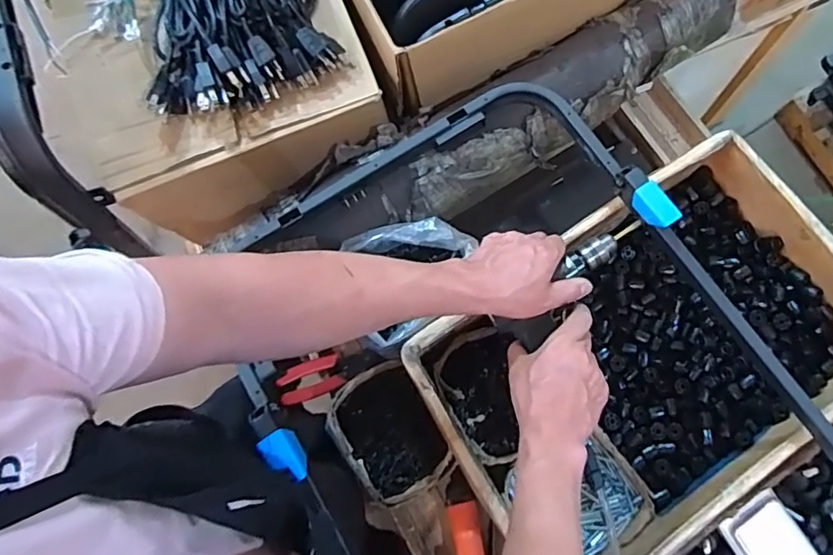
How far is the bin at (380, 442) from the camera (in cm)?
76.8
